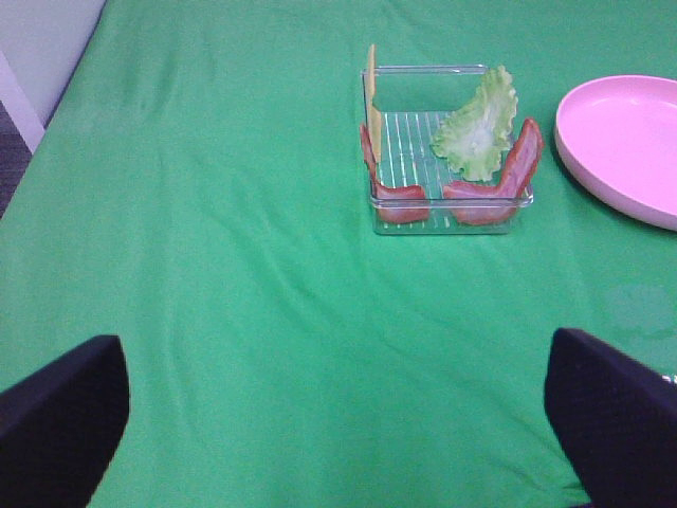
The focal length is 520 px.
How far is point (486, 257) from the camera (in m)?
0.447
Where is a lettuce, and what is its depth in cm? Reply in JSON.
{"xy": [471, 138], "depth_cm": 52.4}
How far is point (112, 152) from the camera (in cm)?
52.6
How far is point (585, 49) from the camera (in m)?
0.652
